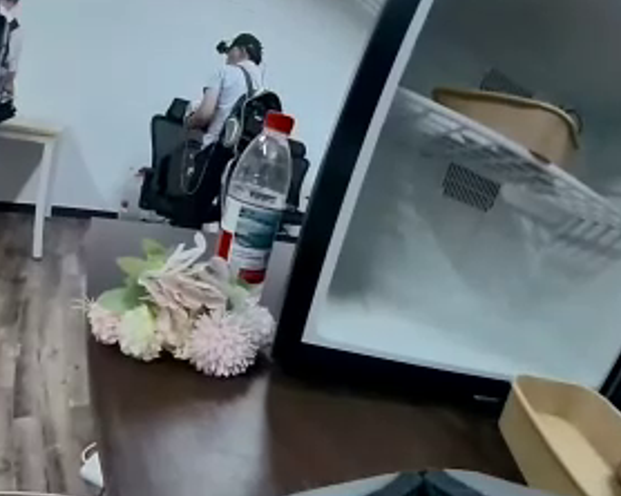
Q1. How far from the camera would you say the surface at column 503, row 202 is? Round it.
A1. around 18 in

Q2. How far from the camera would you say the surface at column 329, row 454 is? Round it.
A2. around 9 in

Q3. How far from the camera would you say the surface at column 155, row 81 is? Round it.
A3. around 109 in

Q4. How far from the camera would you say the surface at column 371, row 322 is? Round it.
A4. around 13 in

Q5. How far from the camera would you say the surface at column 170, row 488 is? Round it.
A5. around 7 in

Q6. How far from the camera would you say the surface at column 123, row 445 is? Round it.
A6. around 7 in

